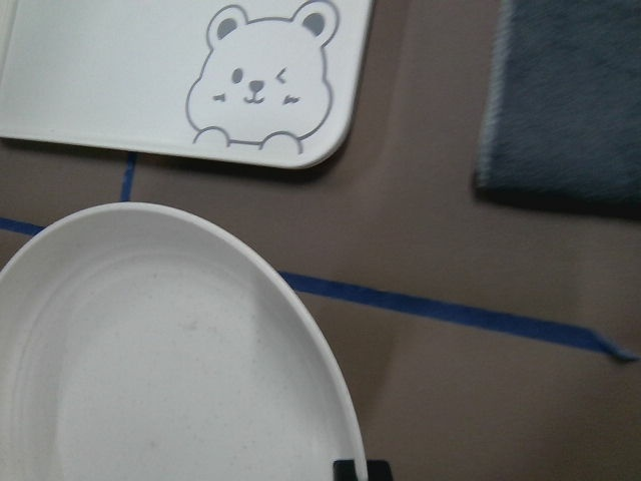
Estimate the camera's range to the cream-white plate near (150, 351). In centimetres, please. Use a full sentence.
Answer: The range from the camera to the cream-white plate near (150, 351) is 19.7 cm.
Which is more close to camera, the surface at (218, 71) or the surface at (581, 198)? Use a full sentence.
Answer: In the comparison between the surface at (218, 71) and the surface at (581, 198), the closer to the camera is the surface at (581, 198).
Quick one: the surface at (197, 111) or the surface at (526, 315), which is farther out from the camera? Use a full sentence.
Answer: Out of the surface at (526, 315) and the surface at (197, 111), the one further from the camera is the surface at (197, 111).
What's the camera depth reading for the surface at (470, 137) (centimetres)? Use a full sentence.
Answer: The depth of the surface at (470, 137) is 23.3 cm.
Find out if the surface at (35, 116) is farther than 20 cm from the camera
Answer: Yes
